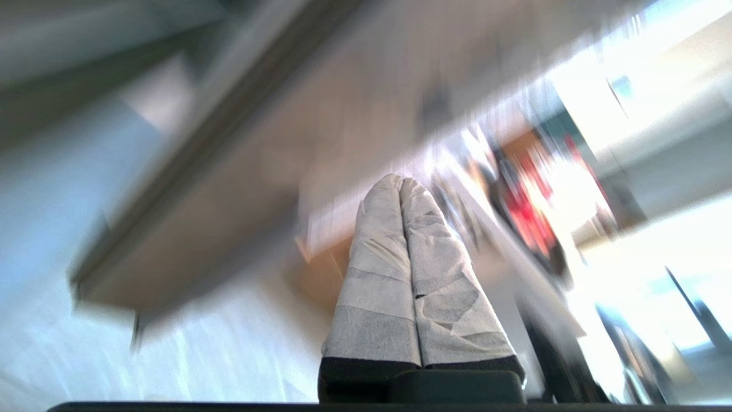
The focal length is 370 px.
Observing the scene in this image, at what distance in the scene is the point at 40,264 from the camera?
0.593 metres

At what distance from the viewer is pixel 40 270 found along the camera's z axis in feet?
1.948
